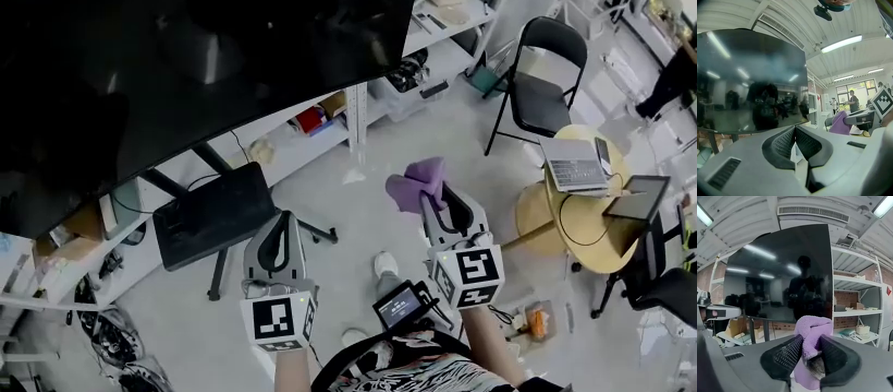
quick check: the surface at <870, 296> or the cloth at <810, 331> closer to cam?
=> The cloth at <810, 331>
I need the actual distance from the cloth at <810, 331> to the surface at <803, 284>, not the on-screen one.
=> Around 0.334 m
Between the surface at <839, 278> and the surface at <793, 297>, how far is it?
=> Around 0.622 m
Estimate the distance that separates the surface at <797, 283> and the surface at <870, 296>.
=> Around 1.523 m
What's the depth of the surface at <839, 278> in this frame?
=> Around 0.699 m
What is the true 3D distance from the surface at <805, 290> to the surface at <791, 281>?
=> Around 0.104 m
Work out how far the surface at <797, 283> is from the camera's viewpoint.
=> Around 0.421 m
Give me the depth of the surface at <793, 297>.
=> Around 0.424 m
